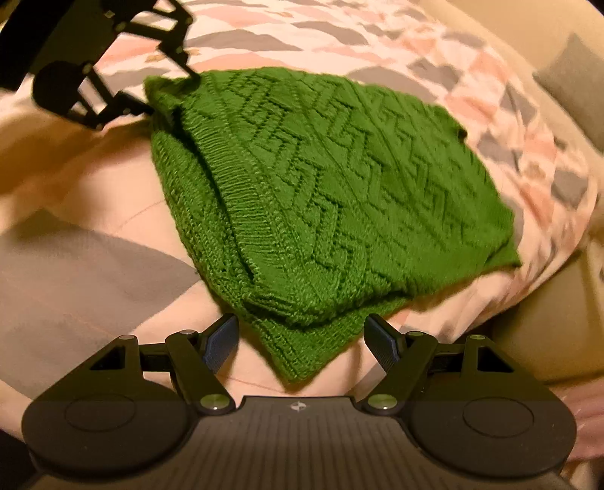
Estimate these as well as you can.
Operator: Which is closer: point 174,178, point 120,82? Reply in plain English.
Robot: Point 174,178 is nearer.
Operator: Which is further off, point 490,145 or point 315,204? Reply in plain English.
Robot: Point 490,145 lies farther out.
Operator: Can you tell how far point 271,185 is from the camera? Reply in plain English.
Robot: About 18.7 cm.
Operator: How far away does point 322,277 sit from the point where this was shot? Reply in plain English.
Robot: That's 16.9 cm.
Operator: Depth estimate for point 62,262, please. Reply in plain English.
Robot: Roughly 12.6 cm from the viewpoint.
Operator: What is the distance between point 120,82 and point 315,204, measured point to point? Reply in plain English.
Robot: Around 28.5 cm.
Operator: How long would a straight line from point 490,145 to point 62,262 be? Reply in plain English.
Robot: About 66.6 cm, straight-line.
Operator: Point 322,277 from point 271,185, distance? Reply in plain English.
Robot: It's about 7.1 cm.
